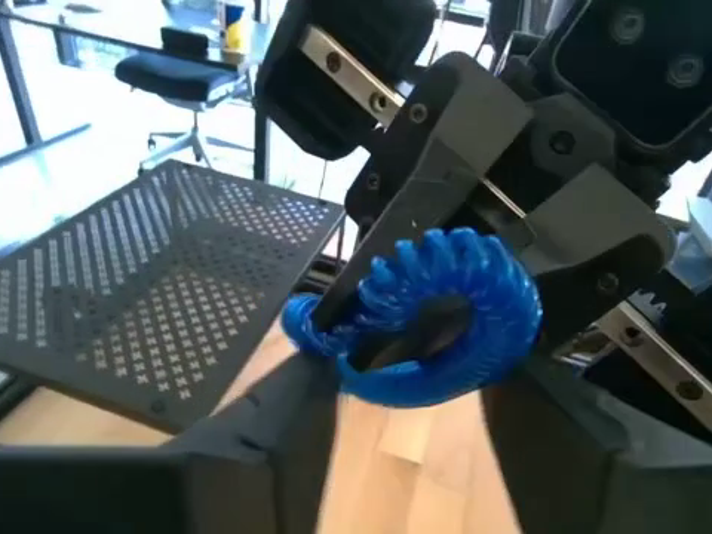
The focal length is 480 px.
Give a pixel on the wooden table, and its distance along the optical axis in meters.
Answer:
[49,423], 0.450 meters

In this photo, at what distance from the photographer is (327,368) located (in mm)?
87

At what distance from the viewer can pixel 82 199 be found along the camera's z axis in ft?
7.713

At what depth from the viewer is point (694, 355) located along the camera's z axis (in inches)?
5.19

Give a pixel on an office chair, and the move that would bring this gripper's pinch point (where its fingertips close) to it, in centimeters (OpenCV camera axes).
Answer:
(183, 80), offset (-75.8, -82.5, 197.5)

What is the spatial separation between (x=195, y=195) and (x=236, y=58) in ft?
4.808

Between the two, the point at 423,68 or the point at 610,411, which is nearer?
the point at 610,411

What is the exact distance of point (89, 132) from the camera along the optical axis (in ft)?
9.663

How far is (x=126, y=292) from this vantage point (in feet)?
1.271

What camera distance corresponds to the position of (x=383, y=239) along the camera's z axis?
0.311 feet

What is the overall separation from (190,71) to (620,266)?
2.281 m

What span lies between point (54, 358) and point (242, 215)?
9.14 inches

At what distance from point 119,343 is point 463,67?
0.313 m

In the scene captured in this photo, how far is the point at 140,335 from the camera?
35.1 centimetres

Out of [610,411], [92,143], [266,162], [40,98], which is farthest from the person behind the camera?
[40,98]

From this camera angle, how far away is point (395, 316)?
84 mm

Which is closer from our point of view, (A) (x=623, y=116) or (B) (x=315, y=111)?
(A) (x=623, y=116)

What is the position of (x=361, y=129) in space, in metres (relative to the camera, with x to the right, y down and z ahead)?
(0.002, -0.047, 0.165)

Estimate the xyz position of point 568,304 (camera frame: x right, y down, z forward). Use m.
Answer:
(0.056, 0.010, 0.125)
